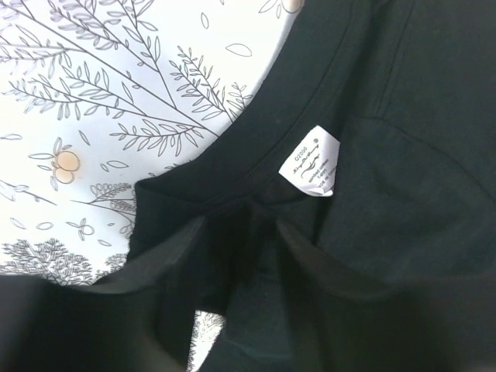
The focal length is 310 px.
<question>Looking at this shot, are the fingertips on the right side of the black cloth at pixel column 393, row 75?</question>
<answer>Nope</answer>
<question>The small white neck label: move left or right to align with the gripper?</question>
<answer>Left</answer>
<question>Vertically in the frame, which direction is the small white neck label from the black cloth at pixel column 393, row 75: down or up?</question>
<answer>Down</answer>
